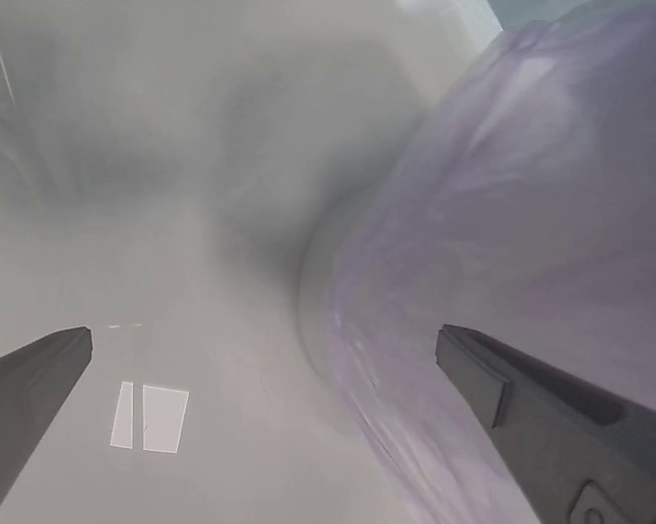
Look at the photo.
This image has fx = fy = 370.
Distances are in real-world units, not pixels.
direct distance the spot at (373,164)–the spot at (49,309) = 26.9 cm
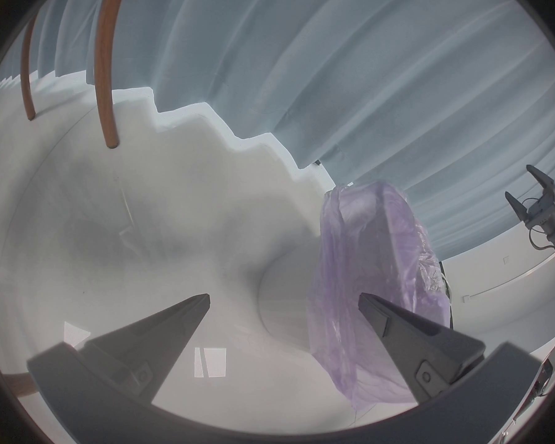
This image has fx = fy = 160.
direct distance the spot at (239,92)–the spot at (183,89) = 13.1 cm
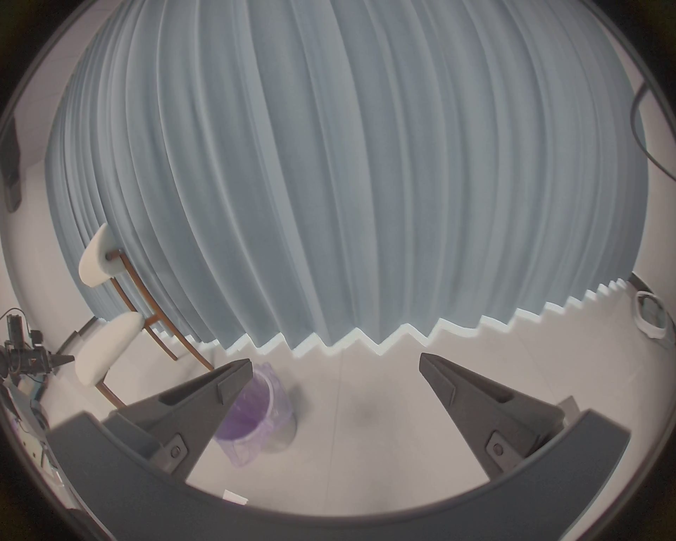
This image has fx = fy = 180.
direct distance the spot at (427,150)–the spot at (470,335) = 67.6 cm
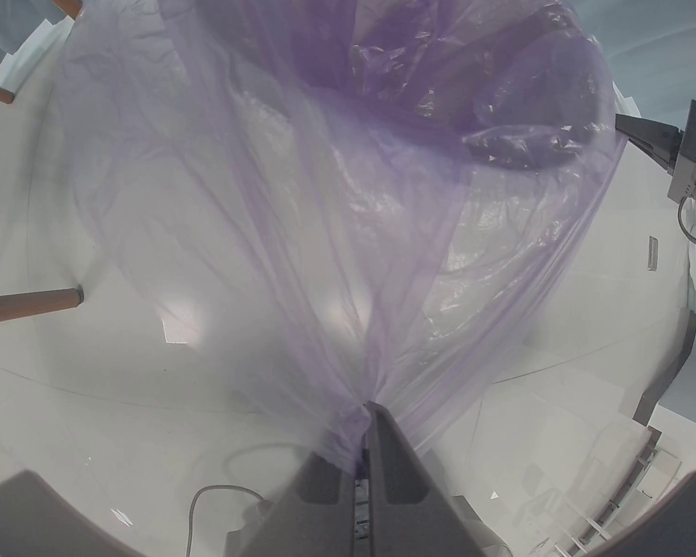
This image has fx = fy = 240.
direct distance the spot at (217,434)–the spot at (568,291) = 61.3 cm
